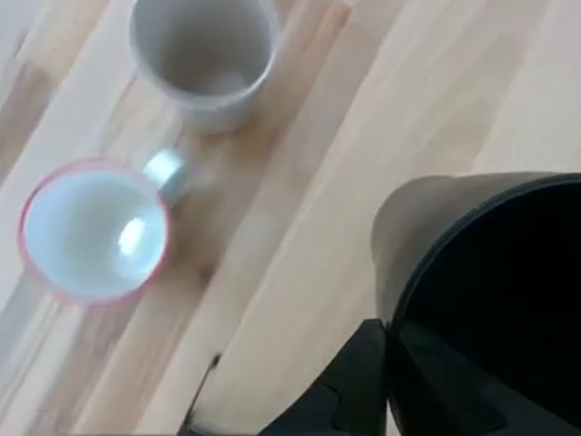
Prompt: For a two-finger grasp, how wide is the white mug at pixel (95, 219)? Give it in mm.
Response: 84 millimetres

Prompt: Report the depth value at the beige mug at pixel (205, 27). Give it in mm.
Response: 339 millimetres

